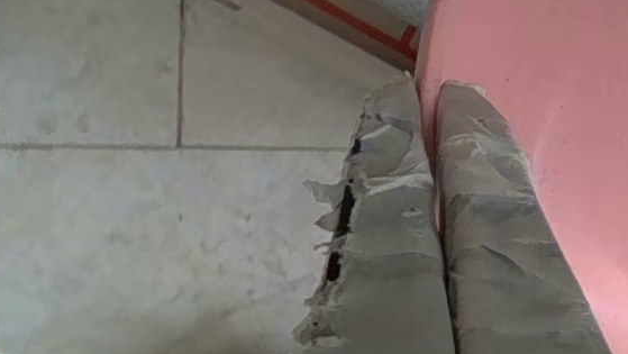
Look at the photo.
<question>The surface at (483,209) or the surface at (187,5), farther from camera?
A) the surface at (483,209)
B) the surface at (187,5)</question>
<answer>B</answer>
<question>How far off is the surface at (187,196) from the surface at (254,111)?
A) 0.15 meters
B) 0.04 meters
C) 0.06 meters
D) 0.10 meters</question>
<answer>D</answer>
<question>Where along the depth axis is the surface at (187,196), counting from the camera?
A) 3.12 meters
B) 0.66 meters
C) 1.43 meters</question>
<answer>B</answer>
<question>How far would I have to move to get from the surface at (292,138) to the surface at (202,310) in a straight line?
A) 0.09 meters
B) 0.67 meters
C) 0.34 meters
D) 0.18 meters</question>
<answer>D</answer>
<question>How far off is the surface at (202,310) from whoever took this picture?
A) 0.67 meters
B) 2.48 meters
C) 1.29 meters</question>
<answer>A</answer>
